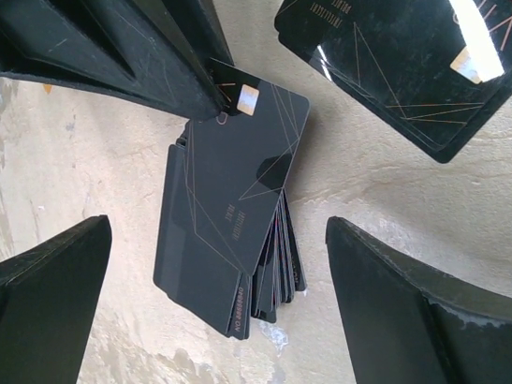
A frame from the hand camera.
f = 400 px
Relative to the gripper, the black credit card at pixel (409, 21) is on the right.
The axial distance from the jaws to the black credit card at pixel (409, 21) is 2.0 in.
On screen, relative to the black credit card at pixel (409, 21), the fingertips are lower.
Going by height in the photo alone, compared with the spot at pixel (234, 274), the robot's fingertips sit higher.
